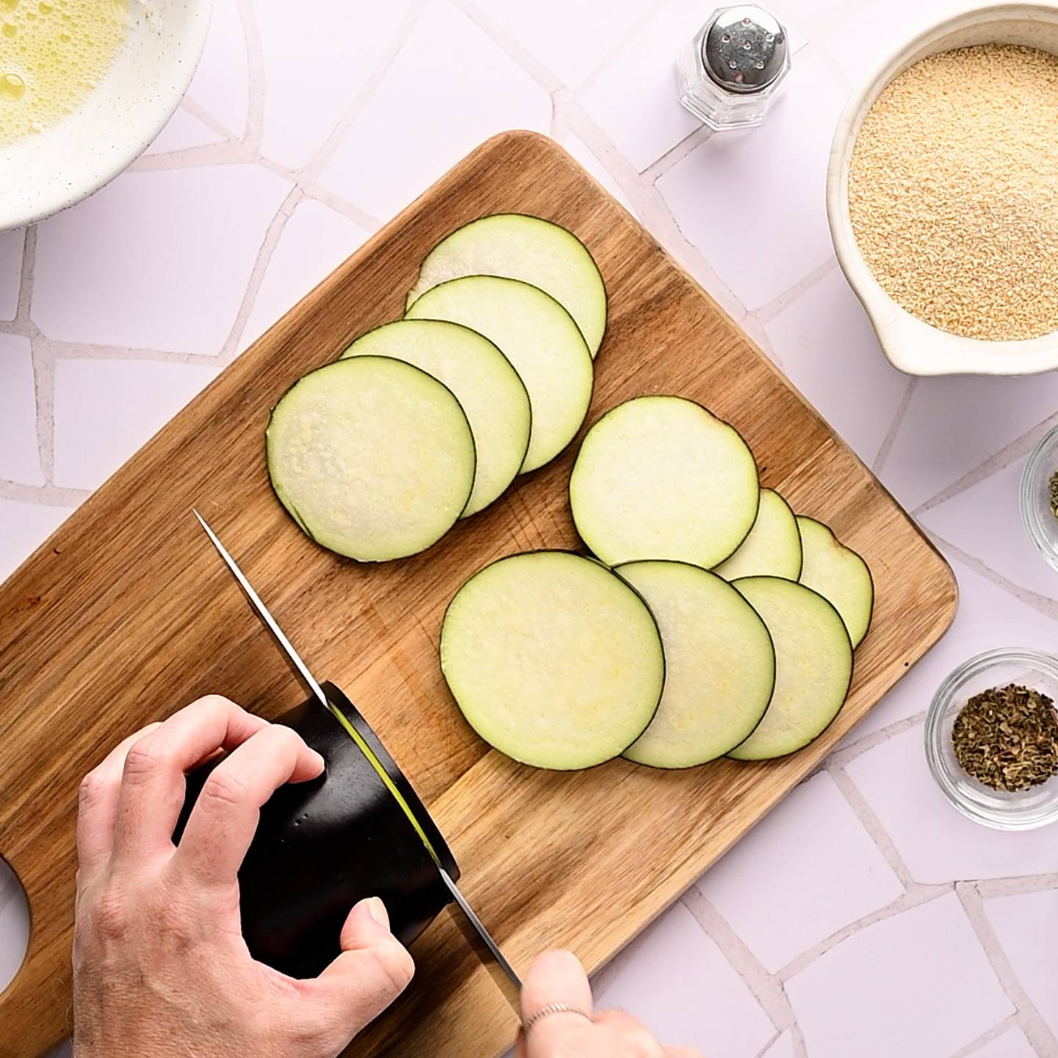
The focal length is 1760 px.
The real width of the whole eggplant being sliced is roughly 0.099 m.
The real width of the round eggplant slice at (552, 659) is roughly 0.085 m.
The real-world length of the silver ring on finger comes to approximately 0.021 m.
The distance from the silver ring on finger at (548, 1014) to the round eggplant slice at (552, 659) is 0.141 m.
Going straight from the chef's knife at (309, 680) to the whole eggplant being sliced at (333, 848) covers 0.070 m.
